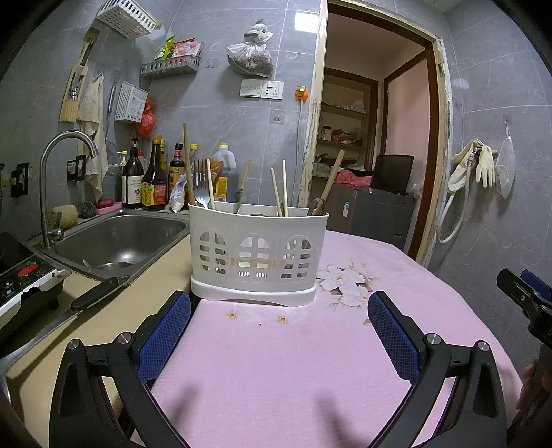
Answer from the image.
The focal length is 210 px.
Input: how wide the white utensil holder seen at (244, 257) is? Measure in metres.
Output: around 0.172 m
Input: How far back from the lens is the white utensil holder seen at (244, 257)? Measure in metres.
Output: around 0.257 m
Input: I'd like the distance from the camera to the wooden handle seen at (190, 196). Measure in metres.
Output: around 0.263 m
